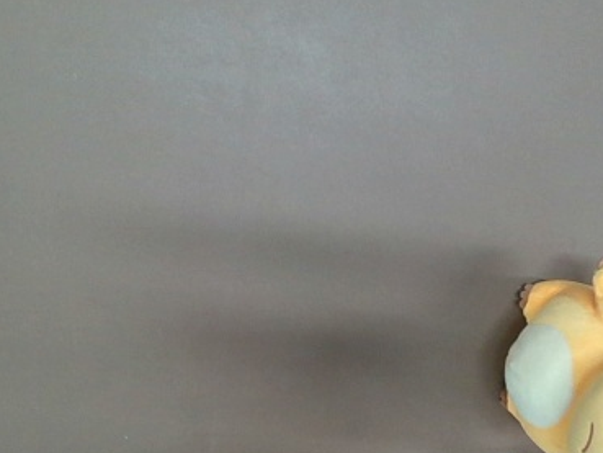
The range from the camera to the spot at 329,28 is 0.548 meters.
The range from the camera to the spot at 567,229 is 0.574 meters.
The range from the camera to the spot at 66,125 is 0.559 meters.
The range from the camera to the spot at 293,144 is 0.563 meters.
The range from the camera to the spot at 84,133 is 0.560 meters.
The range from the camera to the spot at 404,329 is 0.593 meters.
